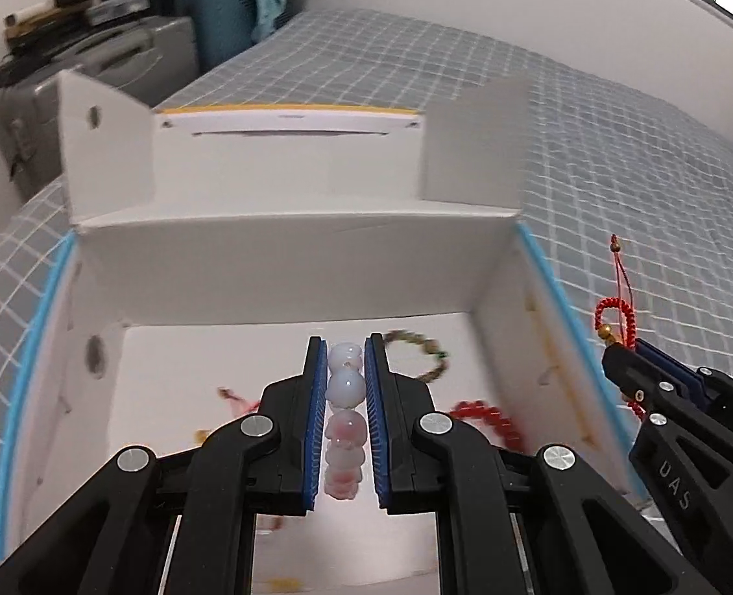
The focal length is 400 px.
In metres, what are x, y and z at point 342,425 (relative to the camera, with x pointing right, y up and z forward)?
(-0.006, -0.037, 0.111)

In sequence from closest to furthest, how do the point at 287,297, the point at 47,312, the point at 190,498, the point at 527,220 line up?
the point at 190,498 < the point at 47,312 < the point at 287,297 < the point at 527,220

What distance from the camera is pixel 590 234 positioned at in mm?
495

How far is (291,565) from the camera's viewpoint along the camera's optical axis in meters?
0.22

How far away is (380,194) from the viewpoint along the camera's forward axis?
0.48 meters

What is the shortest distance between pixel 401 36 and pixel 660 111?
0.78 m

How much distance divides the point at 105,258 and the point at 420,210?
0.23 m

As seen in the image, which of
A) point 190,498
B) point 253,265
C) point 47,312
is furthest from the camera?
point 253,265

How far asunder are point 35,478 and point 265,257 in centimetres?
21.5

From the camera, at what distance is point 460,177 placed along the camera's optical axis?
0.39 m

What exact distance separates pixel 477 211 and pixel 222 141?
0.32 meters

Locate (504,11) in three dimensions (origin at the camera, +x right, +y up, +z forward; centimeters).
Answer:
(41.6, 80.2, 87.5)

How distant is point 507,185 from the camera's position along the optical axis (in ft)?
1.00

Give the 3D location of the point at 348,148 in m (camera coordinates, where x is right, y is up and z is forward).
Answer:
(-0.021, 0.182, 0.463)

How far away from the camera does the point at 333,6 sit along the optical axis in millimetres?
1009

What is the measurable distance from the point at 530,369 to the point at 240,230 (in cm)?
23.1

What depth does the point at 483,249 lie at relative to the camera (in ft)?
1.01

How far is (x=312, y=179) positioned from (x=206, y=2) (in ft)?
2.05

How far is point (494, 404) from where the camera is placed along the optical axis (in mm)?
315

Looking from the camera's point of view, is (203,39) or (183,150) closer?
(183,150)

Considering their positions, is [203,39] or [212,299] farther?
[203,39]

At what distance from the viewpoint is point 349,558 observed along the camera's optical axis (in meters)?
0.23

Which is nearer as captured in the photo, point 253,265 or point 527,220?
point 253,265
